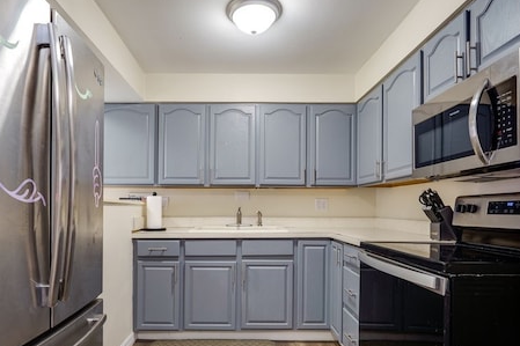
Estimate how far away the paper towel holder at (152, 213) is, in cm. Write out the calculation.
Edges: (154, 192), (153, 230)
Physical size ≈ 33.2 cm
Size in the image = √((154 − 153)² + (230 − 192)²) = 38 px
Focal length ≈ 340 px
Depth = focal length × physical size ÷ size in the image = 340 × 33.2 ÷ 38 = 297.1 cm
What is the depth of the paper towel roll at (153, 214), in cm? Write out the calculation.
Edges: (154, 194), (153, 230)
Physical size ≈ 30.9 cm
Size in the image = √((154 − 153)² + (230 − 194)²) = 36 px
Depth = focal length × physical size ÷ size in the image = 340 × 30.9 ÷ 36 = 291.8 cm
